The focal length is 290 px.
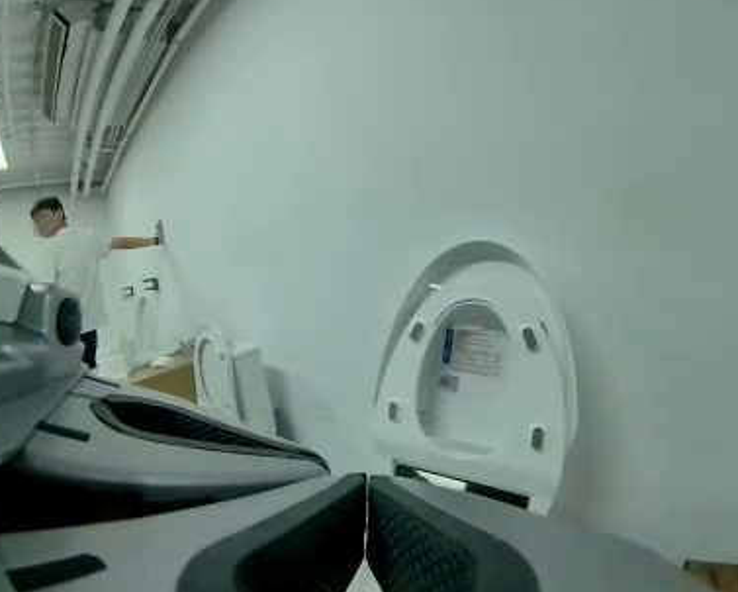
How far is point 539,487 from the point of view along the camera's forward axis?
448mm

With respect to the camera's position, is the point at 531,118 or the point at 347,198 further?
the point at 347,198

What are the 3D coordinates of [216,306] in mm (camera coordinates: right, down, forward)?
(-852, 47, 1564)

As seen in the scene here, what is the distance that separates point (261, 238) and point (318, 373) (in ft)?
2.017

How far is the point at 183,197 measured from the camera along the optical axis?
1721 mm

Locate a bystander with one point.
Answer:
(63, 257)

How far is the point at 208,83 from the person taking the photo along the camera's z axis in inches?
57.22

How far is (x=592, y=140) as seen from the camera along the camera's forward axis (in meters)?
0.508

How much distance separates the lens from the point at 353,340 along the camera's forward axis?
968mm

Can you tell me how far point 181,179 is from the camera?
5.664ft

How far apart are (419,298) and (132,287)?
3.529 m

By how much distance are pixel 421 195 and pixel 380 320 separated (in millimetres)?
375

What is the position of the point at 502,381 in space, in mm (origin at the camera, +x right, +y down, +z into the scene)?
(285, 177, 583)

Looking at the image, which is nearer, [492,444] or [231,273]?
[492,444]

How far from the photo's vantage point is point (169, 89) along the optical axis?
5.907 feet

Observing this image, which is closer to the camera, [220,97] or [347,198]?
[347,198]

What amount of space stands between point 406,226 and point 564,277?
41.8 cm

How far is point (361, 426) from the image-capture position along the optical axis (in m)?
0.995
